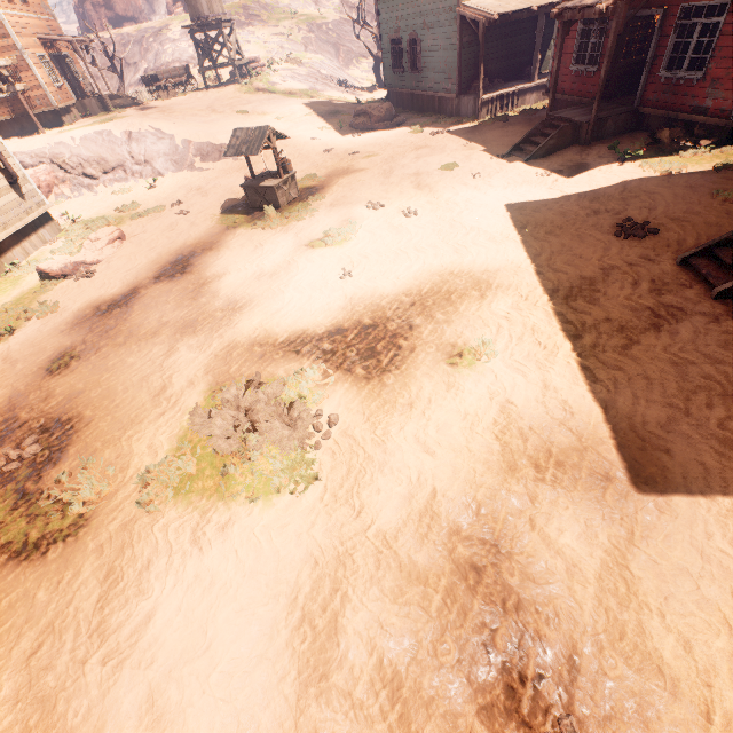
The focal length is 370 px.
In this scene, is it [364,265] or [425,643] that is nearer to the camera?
[425,643]

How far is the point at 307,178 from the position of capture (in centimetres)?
1488

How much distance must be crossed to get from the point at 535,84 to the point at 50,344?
858 inches

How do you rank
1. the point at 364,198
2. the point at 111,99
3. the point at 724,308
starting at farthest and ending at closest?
the point at 111,99
the point at 364,198
the point at 724,308

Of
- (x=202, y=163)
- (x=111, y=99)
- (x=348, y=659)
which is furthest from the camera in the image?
(x=111, y=99)

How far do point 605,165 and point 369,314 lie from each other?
28.9 ft

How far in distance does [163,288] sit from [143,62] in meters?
42.7

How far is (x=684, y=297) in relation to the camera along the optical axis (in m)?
6.35

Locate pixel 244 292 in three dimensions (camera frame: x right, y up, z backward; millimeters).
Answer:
(-2930, 1775, -8805)

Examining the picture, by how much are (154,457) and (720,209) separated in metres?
12.0

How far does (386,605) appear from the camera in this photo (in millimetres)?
3736

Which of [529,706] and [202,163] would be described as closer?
[529,706]

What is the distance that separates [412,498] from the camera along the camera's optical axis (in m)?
4.50

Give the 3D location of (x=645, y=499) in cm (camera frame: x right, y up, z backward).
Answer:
(309, -148, -406)

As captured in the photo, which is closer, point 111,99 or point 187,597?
point 187,597

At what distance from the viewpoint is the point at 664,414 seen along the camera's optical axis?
4762mm

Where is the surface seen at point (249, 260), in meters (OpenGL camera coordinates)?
(-3.24, 2.92, -10.11)

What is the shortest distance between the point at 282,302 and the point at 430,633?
6.57 meters

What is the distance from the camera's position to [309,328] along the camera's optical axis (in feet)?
23.9

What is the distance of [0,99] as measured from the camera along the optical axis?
2053 centimetres

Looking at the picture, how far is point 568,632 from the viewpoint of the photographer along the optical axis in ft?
11.1

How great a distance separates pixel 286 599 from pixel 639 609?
3441 mm

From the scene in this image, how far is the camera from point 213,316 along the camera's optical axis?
8289mm
